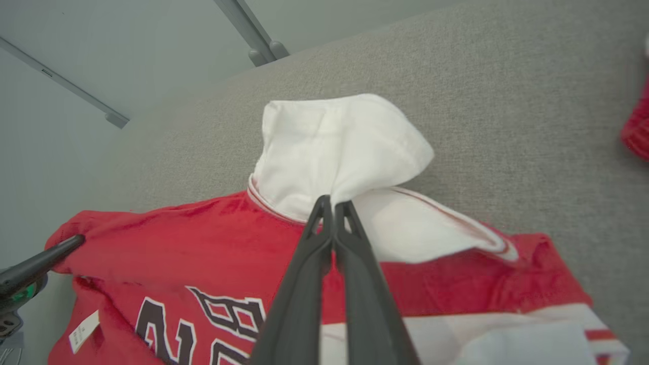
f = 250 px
Is the distance from the camera to the surface at (490,39) smaller than the distance from the camera to the surface at (281,26)?
Answer:
yep
how far away is the surface at (342,25) from the camera in this shot
Answer:
The camera is 53.6 cm from the surface at (342,25).
what is distance of the surface at (537,168) to the camera
Answer:
Its depth is about 11.9 cm.
Of the two, the surface at (598,275) and the surface at (183,225), which is closest to the camera?
Answer:
The surface at (598,275) is in front.
